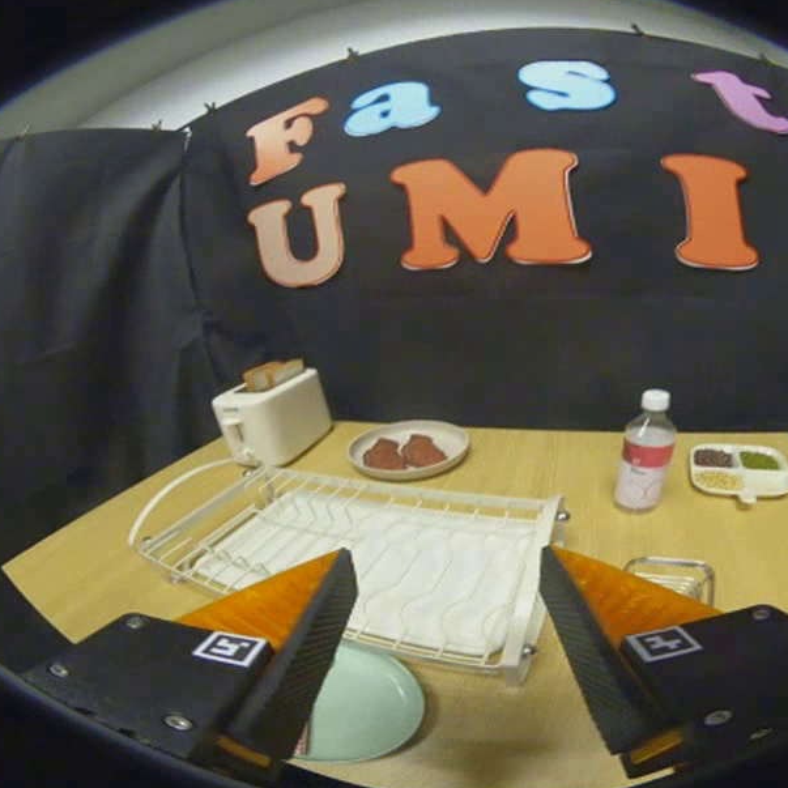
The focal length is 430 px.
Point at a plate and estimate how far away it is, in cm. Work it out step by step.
Position in the image: (448, 434)
Endpoints: (348, 456), (467, 445)
Span in pixels = √((467 − 348)² + (456 − 445)²) = 120 px
Physical span ≈ 20.1 cm
Depth = focal length × physical span / span in pixels = 430 × 20.1 / 120 = 72.0 cm
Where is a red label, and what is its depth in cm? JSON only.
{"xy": [646, 456], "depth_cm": 43.4}
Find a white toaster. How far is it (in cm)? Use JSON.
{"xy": [273, 421], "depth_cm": 67.3}
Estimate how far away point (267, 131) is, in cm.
81.1
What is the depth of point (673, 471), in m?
0.55
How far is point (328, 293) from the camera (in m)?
0.93
